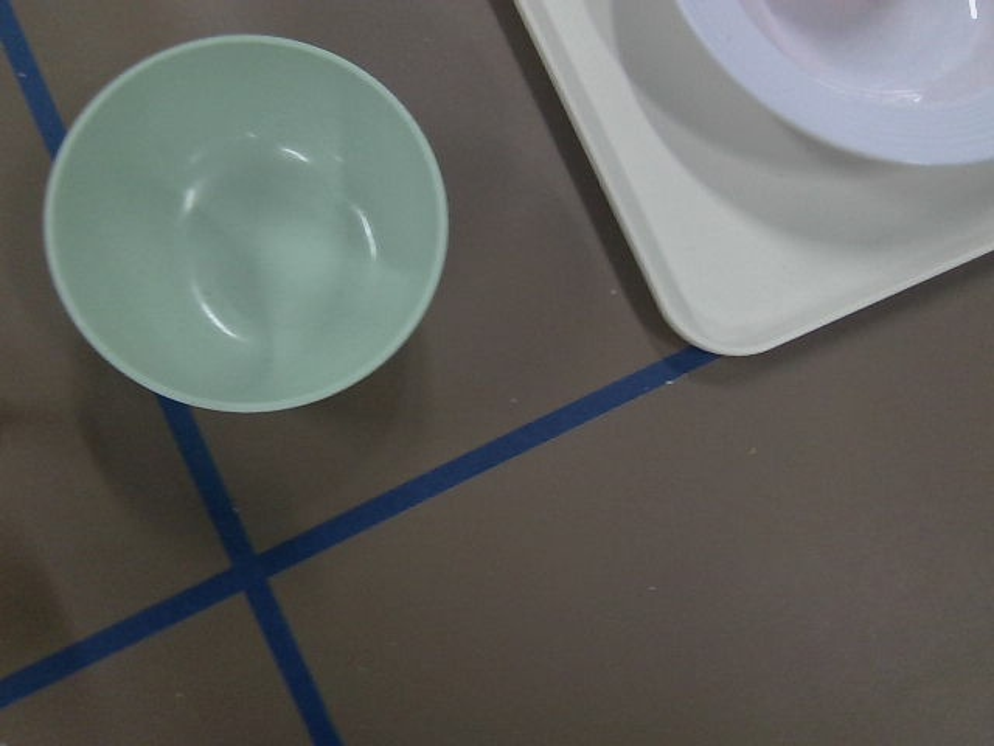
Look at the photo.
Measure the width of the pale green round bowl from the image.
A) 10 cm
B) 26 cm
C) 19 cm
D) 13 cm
D

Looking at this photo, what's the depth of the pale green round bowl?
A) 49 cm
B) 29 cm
B

